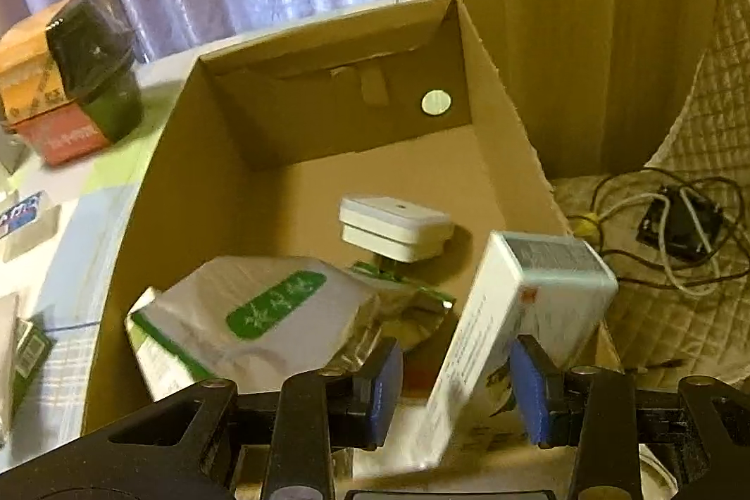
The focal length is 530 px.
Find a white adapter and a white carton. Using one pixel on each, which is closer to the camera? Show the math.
White adapter: pixel (395, 222), depth ≈ 32.1 cm
White carton: pixel (508, 325), depth ≈ 13.1 cm
Depths: 13.1 < 32.1
Closer: white carton
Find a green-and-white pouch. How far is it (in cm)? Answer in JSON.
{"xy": [254, 310], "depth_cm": 22.6}
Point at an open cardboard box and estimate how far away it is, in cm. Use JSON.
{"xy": [168, 184], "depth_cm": 29.4}
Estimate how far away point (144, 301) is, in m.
0.215
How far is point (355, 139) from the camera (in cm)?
44.6
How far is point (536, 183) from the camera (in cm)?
23.4
